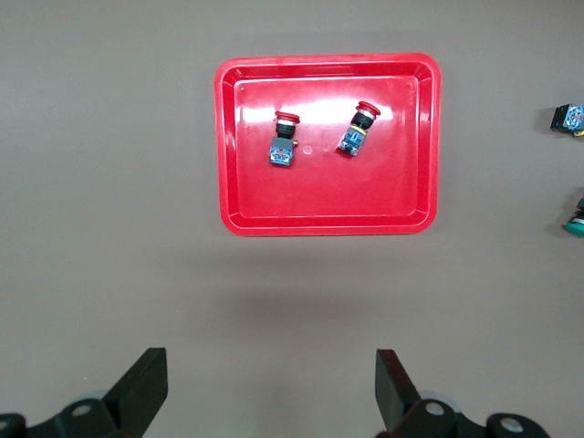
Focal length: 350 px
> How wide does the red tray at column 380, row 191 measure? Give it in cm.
32.8 centimetres
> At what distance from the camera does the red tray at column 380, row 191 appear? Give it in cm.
56.0 centimetres
